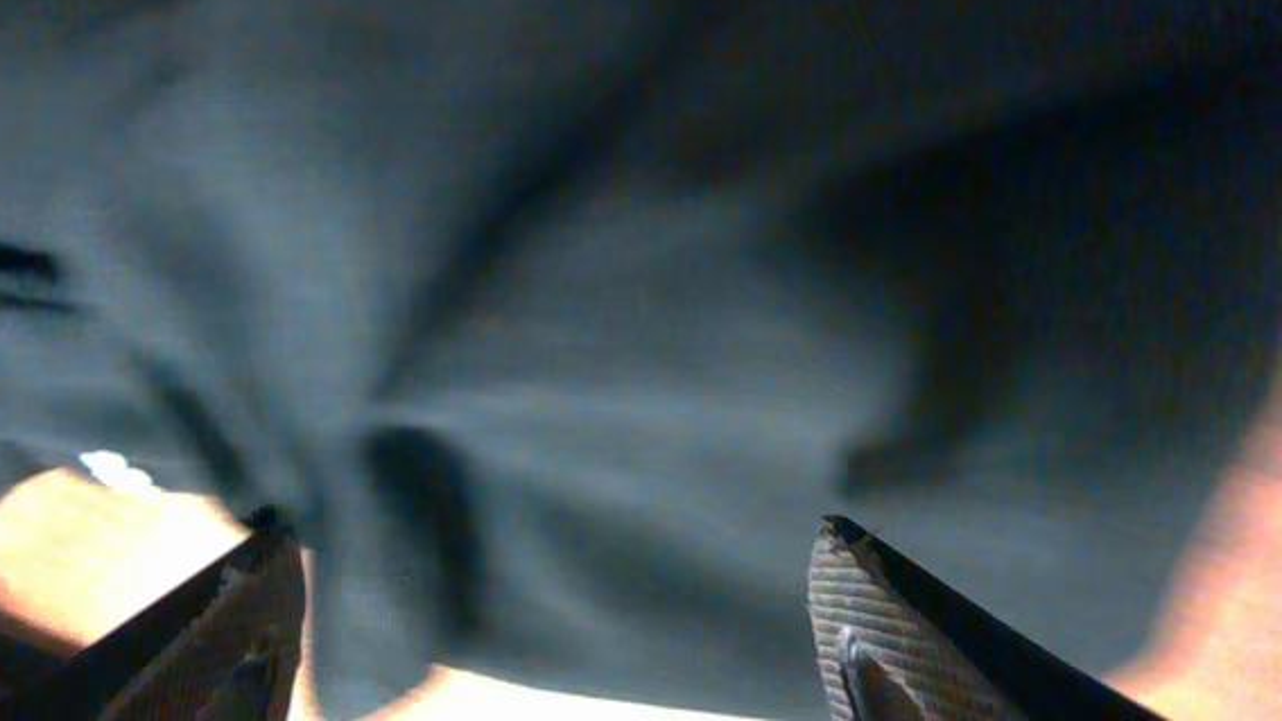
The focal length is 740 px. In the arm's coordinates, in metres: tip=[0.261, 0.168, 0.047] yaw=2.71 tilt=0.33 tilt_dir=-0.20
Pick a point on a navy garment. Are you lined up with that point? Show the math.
Navy garment: at (464, 227)
Going straight down, the gripper lands at: (641, 364)
Error right in the image: about -0.032 m
Error up in the image: about 0.026 m
Image right, in the arm's axes = (cos(yaw), sin(yaw)) = (cos(2.71), sin(2.71)) = (-0.908, 0.418)
Image up, in the arm's axes = (-sin(yaw), cos(yaw)) = (-0.418, -0.908)
Move = error right * image right + error up * image up = -0.032 * (-0.908, 0.418) + 0.026 * (-0.418, -0.908) = (0.018, -0.037) m
Goal = tip + move = (0.261, 0.168) + (0.018, -0.037) = (0.279, 0.131) m
Distance to move = sqrt(0.018^2 + (-0.037)^2) = 0.041 m
Lined up (within 0.02 m)? 0.041 >= 0.02, so no
